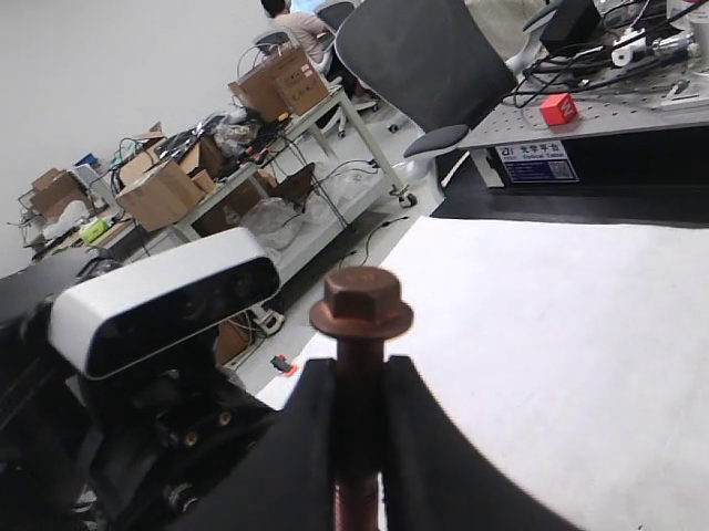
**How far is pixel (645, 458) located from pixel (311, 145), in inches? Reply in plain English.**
The estimated distance from pixel (311, 145) to pixel (645, 458) is 125.9 inches.

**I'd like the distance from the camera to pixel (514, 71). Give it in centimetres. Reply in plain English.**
From where the picture was taken, pixel (514, 71) is about 168.0 centimetres away.

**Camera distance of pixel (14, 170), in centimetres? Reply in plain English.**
From the lens, pixel (14, 170) is about 333.5 centimetres away.

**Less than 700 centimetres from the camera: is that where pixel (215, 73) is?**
Yes.

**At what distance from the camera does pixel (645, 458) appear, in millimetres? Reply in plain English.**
Relative to the camera, pixel (645, 458) sits at a depth of 377 millimetres.

